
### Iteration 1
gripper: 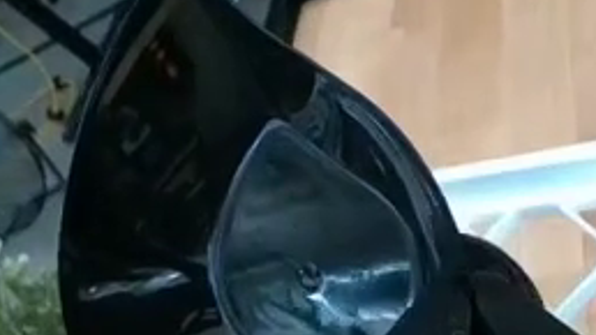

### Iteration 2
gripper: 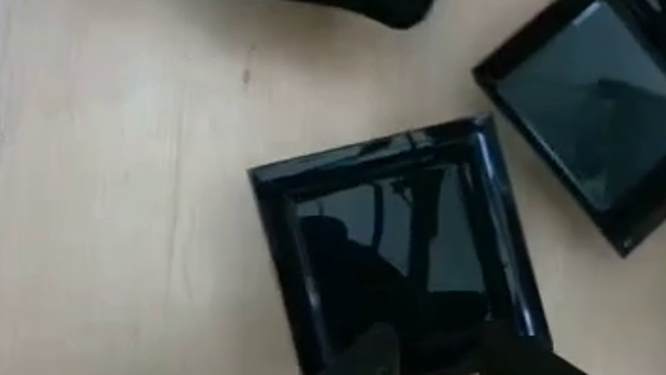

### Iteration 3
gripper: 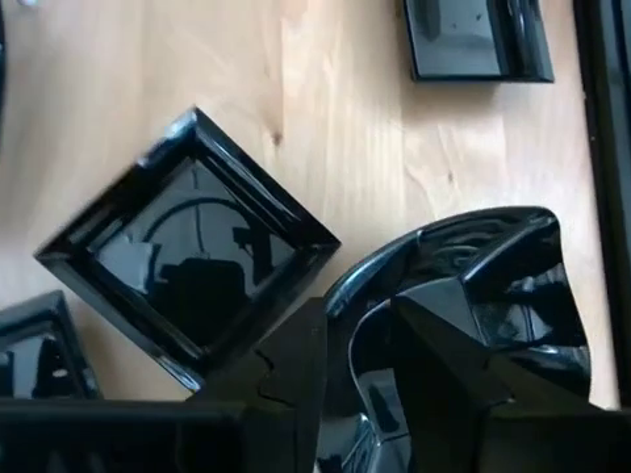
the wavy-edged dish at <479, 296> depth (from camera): 0.128 metres.
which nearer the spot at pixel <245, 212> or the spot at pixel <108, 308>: The spot at pixel <108, 308>.
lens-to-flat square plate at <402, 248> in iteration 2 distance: 0.155 metres.
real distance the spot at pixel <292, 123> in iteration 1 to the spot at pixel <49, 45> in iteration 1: 3.996 metres.
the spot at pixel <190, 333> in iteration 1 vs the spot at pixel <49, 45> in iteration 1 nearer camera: The spot at pixel <190, 333> in iteration 1.
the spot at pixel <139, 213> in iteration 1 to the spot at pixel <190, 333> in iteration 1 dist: 0.024 metres.
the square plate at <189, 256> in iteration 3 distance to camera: 0.134 metres.
